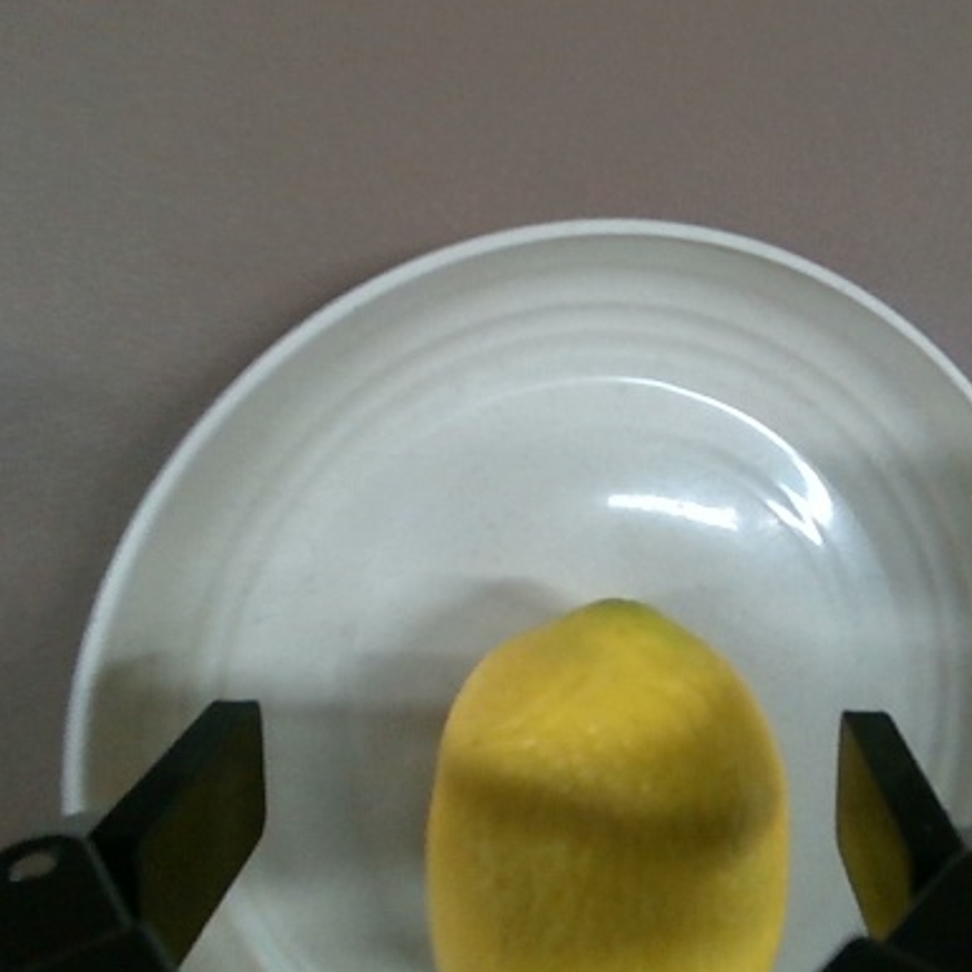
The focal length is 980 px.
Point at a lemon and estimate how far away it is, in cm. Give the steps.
Pixel: (607, 806)
Opposite edges: (432, 790), (786, 790)
Size in the image = 786 - 432 = 354 px
Real size ≈ 5.8 cm
Distance from the camera = focal length * real size / size in the image = 980 * 5.8 / 354 = 16.1 cm
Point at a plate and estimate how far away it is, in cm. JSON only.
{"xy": [559, 352], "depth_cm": 19.8}
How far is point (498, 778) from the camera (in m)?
0.151
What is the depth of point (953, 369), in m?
0.201
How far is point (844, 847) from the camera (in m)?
0.145
